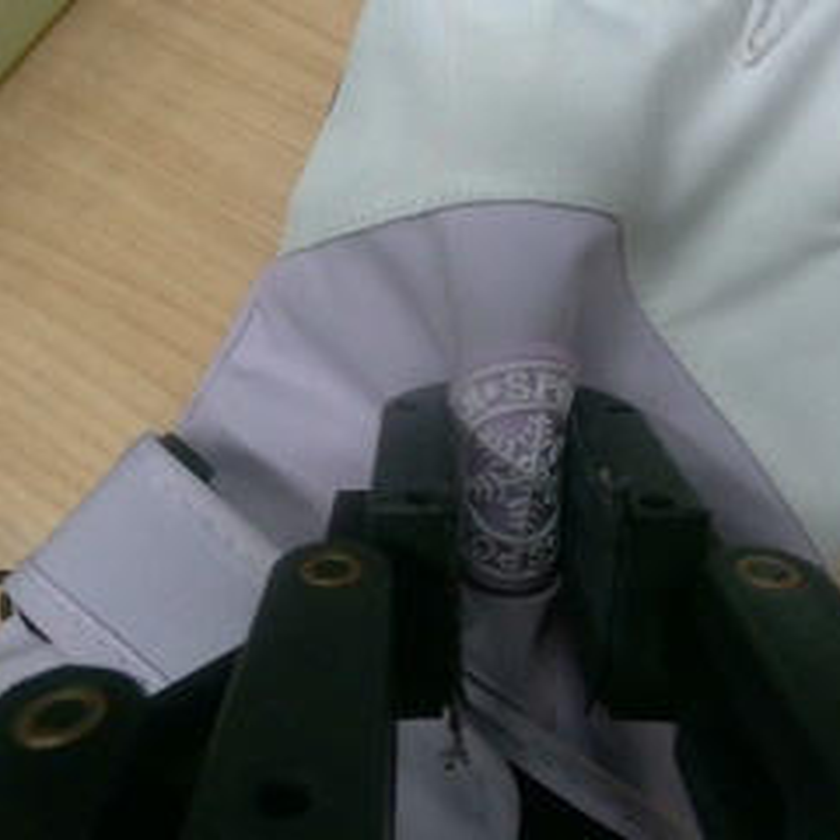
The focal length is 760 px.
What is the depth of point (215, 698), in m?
0.066
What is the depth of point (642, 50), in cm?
8.7
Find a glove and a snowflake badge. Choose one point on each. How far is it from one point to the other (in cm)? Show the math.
Glove: pixel (712, 208), depth ~ 9.7 cm
Snowflake badge: pixel (509, 400), depth ~ 9.1 cm
Difference across the image ~ 3.6 cm
Depth difference = 9.7 - 9.1 = 0.6 cm
Total distance = sqrt(difference across the image**2 + depth difference**2) = sqrt(3.6**2 + 0.6**2) = 3.6 cm
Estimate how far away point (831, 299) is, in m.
0.100
